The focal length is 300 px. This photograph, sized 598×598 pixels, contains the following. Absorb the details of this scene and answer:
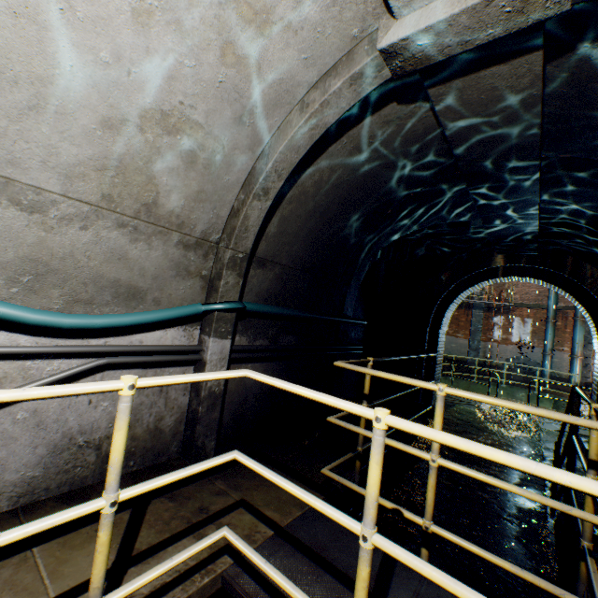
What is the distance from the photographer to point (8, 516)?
80.7 inches

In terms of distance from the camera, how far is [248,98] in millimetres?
2480

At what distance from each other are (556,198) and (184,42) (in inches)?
205

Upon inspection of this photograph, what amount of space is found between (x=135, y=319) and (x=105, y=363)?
0.41m

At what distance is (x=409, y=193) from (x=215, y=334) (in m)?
3.47

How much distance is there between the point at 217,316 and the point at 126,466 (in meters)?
1.57

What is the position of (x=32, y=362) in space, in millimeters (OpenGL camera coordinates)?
(-1906, -451, -2137)

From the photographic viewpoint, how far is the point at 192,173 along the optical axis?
266 centimetres

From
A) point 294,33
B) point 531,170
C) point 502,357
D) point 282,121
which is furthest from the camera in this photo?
point 502,357

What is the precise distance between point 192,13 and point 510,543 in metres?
6.42

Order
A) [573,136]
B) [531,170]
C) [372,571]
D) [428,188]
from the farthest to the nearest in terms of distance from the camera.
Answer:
[428,188] → [531,170] → [573,136] → [372,571]

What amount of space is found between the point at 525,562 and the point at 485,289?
19660 millimetres

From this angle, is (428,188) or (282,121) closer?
(282,121)

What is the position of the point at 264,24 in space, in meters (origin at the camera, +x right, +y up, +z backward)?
(-0.24, 1.92, -2.10)

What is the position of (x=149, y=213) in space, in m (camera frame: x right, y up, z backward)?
(-1.28, 0.74, -2.57)

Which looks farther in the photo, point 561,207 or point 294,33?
point 561,207

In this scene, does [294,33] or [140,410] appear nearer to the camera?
[294,33]

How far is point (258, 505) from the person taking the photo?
2502 mm

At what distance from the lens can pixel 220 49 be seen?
2135mm

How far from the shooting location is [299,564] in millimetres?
1977

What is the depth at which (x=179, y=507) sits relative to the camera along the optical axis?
235cm

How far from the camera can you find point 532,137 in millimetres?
3109

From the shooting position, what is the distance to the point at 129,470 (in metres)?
2.73
